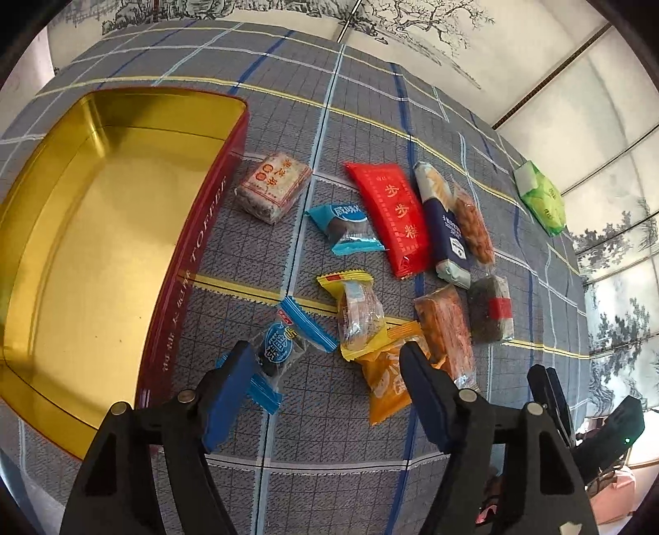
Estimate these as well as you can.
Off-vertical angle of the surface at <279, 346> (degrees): 72
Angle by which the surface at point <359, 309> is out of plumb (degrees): 77
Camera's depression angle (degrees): 63
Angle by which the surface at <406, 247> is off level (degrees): 8
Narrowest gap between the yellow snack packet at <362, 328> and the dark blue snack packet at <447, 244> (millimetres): 62
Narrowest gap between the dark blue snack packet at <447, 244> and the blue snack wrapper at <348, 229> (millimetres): 53
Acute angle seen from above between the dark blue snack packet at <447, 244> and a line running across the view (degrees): 80
